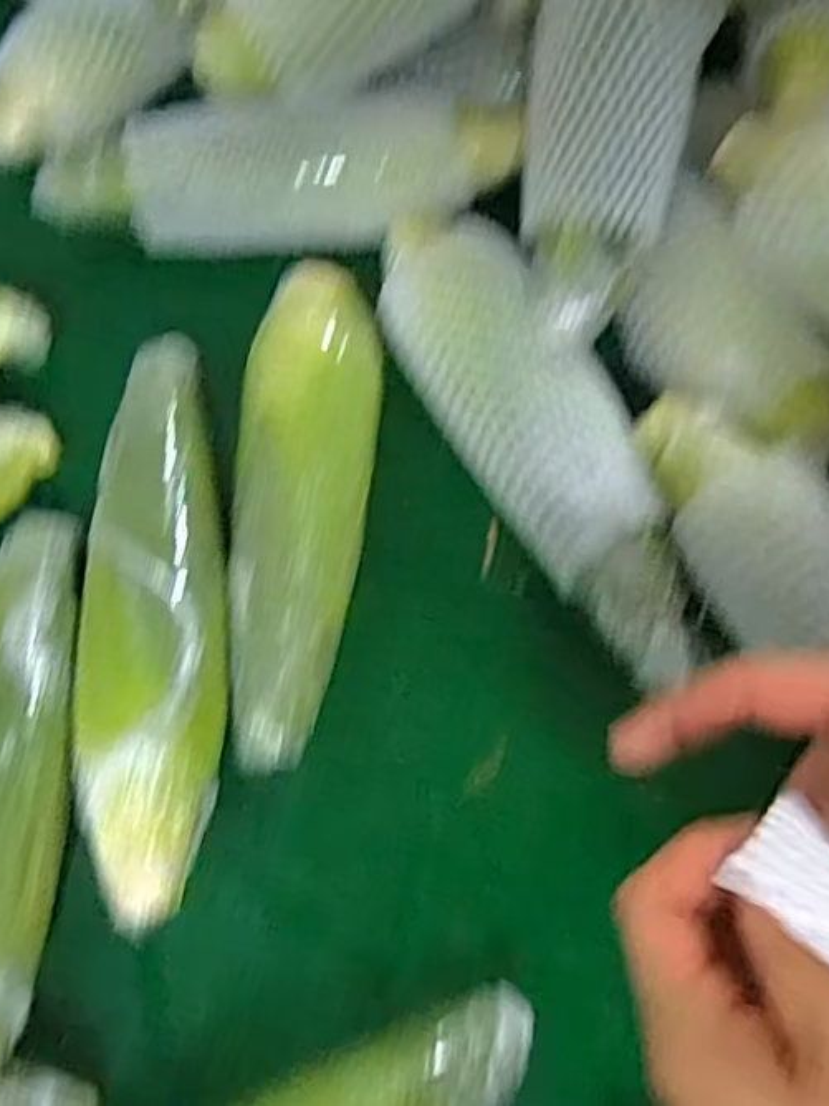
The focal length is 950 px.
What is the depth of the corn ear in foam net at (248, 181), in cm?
50.9
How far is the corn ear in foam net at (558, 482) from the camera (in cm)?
45.1
